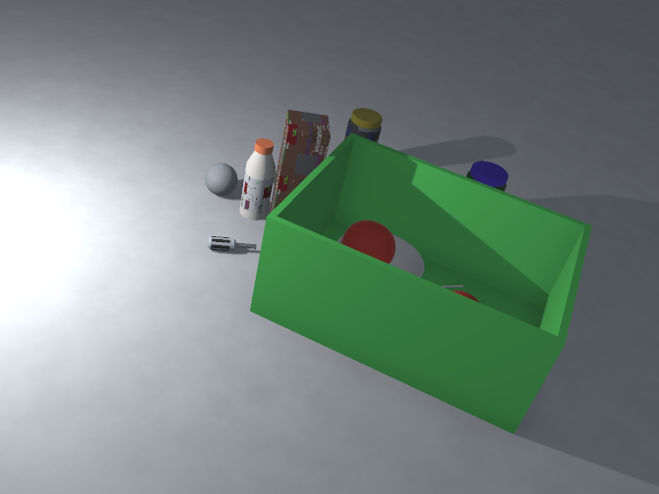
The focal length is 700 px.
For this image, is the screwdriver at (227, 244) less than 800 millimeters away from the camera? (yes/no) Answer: No
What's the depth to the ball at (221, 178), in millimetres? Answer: 1194 millimeters
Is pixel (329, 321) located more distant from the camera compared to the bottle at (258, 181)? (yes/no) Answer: No
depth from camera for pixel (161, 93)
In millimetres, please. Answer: 1489 millimeters
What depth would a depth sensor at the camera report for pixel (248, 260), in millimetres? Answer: 1107 millimeters
